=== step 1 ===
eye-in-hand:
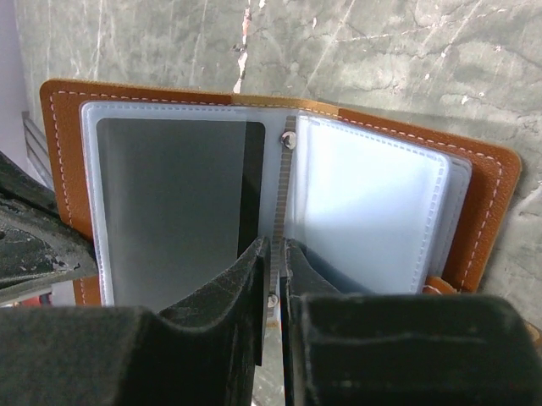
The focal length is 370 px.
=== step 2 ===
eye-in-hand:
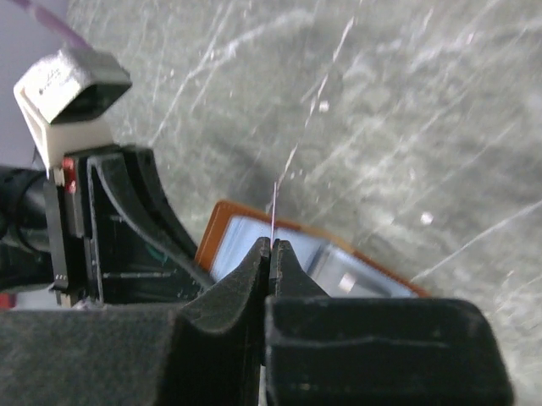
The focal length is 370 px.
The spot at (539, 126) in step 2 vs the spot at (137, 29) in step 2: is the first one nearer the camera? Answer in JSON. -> {"answer": true}
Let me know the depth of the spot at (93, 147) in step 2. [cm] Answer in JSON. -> {"answer_cm": 25.1}
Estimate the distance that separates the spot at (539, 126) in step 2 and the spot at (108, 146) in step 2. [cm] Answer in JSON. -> {"answer_cm": 26.6}
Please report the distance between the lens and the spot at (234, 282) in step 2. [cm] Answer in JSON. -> {"answer_cm": 9.5}
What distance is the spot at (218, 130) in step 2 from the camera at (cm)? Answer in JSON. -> {"answer_cm": 35.8}
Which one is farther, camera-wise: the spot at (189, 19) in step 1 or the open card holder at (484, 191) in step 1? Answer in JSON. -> {"answer": "spot at (189, 19) in step 1"}
